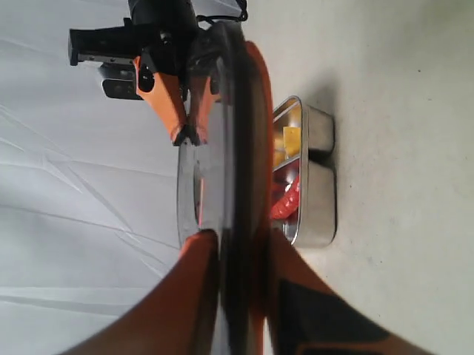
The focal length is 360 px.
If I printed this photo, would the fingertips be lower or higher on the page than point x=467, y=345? higher
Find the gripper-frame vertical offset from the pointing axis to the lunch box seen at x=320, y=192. down: 4.9 inches
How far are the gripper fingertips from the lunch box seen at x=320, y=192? around 13.8 inches
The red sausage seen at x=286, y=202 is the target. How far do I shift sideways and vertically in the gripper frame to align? right: 2.8 inches / down: 6.7 inches
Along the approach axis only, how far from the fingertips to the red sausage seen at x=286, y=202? around 14.7 inches
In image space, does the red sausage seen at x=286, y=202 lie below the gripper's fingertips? no
